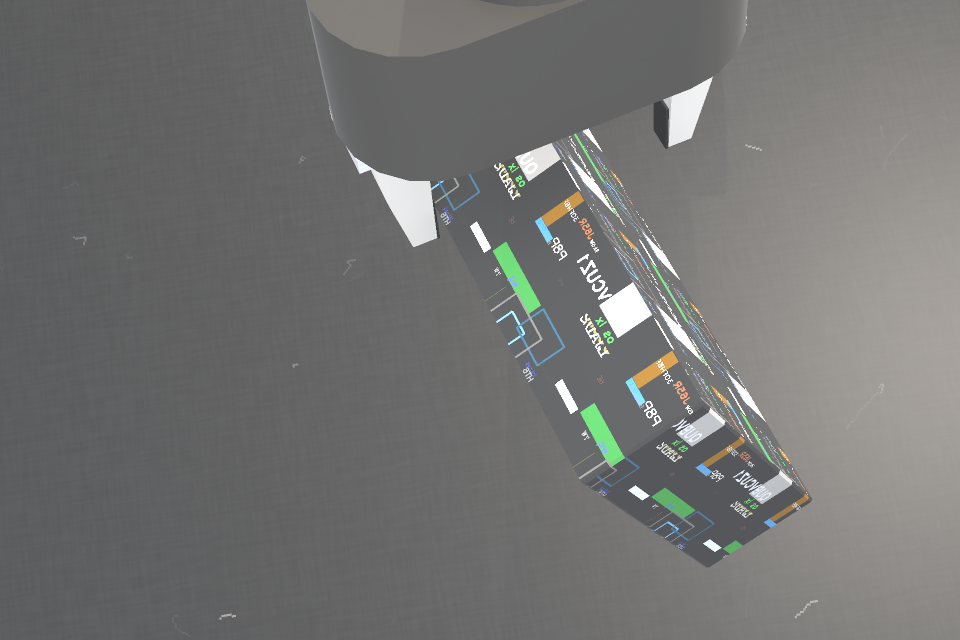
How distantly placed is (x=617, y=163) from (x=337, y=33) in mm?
324

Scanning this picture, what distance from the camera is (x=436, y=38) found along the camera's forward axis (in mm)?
432

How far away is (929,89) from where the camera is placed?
2.486 ft

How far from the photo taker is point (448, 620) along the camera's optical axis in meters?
0.678

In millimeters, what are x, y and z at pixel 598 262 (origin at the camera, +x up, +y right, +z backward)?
(15, 30, -484)

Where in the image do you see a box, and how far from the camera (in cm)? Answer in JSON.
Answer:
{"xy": [618, 349], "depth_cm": 47.2}

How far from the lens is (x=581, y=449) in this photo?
0.467 metres

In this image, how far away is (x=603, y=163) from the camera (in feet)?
1.920

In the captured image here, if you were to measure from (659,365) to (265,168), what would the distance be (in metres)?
0.318

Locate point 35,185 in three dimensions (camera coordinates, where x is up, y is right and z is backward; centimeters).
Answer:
(5.3, -17.6, -74.4)

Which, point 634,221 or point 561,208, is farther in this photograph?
point 634,221

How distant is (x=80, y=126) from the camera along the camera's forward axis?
0.754 m

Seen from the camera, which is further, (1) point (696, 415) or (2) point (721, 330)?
(2) point (721, 330)

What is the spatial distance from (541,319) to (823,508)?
0.805ft

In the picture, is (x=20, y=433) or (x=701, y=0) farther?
(x=20, y=433)

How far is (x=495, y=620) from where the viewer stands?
678mm

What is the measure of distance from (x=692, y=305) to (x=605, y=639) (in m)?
0.165

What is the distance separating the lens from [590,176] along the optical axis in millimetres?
535
